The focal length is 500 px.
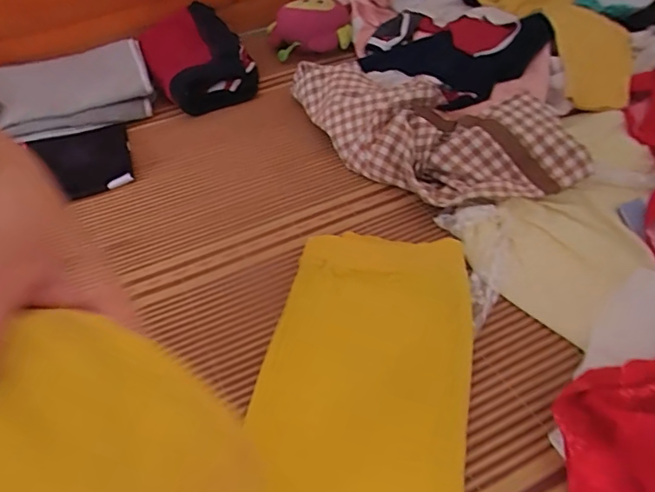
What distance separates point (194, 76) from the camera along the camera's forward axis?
85.8 cm

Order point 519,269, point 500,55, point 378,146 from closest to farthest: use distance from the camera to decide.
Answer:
point 519,269
point 378,146
point 500,55

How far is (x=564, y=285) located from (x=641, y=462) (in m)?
0.188

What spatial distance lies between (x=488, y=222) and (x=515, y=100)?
0.164m

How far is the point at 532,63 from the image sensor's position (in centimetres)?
70.9

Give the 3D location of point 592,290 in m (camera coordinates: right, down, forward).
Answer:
(0.253, 0.043, 0.475)

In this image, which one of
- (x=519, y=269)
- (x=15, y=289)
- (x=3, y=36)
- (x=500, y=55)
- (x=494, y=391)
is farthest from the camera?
(x=3, y=36)

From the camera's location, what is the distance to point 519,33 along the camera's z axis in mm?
770

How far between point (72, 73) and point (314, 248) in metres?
0.675

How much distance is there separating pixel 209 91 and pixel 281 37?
0.752 ft

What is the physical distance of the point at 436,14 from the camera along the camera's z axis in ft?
3.035

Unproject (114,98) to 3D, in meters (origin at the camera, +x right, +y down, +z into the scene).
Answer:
(-0.382, -0.264, 0.889)

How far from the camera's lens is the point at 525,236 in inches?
21.30

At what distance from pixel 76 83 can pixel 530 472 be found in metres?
0.947

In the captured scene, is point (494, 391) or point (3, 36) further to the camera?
point (3, 36)

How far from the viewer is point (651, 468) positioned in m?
0.329

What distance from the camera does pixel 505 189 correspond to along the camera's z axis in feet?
1.826

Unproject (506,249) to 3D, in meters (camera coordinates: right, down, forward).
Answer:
(0.191, 0.004, 0.531)

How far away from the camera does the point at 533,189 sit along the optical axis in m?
0.561

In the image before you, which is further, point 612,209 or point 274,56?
point 274,56

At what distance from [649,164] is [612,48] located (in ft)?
0.625

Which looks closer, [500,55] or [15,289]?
[15,289]

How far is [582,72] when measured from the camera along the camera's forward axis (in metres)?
0.675
